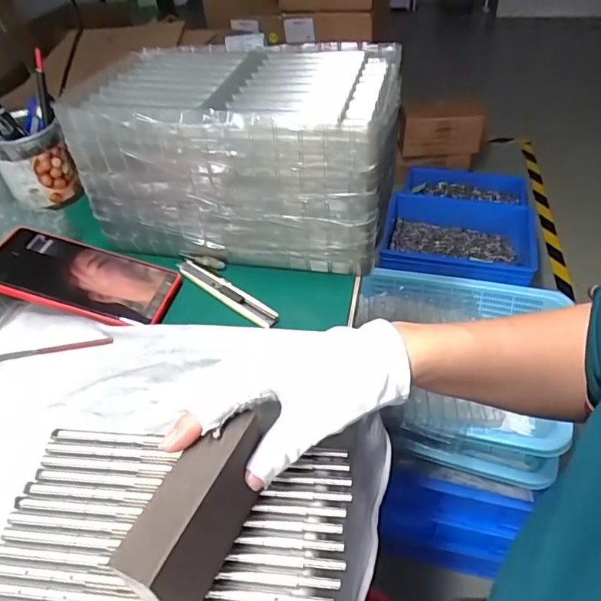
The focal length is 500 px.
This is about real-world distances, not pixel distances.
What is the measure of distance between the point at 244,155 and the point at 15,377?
0.26m

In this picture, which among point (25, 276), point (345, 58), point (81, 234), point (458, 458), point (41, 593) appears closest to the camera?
point (41, 593)

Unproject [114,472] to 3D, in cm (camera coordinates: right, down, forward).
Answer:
(-12.5, 11.6, 33.9)

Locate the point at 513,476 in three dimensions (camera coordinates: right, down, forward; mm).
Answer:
(293, 242, 690)

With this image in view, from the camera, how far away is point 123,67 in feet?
1.58

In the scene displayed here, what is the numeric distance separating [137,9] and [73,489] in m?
2.72

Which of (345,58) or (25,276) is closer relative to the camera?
(25,276)

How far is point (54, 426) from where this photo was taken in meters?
0.37

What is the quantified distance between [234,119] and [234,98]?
35 millimetres

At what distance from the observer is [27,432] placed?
36.7 centimetres

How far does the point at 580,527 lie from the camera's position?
204 mm

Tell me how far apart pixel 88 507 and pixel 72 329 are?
6.52 inches

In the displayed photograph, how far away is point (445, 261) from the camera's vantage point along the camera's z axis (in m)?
1.27

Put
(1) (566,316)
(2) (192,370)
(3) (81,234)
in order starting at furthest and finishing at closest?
(3) (81,234), (2) (192,370), (1) (566,316)

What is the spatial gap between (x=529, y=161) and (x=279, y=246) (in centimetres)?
176.9

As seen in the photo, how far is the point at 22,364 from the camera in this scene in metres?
0.42

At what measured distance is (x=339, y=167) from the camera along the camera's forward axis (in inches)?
15.52

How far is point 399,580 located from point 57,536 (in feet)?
3.42

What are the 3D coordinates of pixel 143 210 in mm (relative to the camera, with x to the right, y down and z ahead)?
(-145, -83, 466)

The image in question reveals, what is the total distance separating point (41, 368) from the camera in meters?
0.41

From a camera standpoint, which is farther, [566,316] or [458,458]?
[458,458]

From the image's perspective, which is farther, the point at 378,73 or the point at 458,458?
the point at 458,458

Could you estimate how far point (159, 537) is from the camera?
0.763ft
